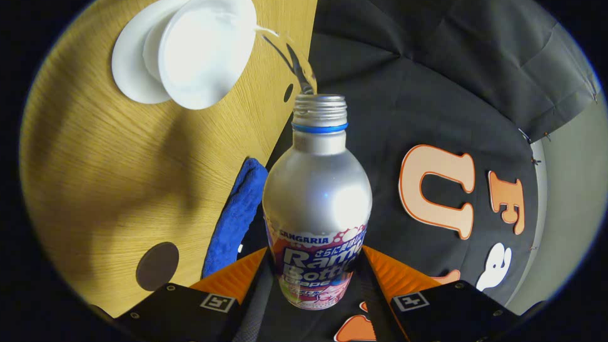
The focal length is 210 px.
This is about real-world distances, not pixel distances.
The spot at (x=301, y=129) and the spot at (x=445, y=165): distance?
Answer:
They're about 58.6 centimeters apart.
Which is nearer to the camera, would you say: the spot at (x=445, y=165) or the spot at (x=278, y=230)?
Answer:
That would be the spot at (x=278, y=230).
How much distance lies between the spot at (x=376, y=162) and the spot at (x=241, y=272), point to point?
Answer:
That's roughly 52.8 centimeters.
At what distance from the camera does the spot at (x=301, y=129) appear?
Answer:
Roughly 9.2 centimeters from the viewpoint.
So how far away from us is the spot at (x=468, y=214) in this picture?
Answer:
It's roughly 47.0 centimeters from the lens.
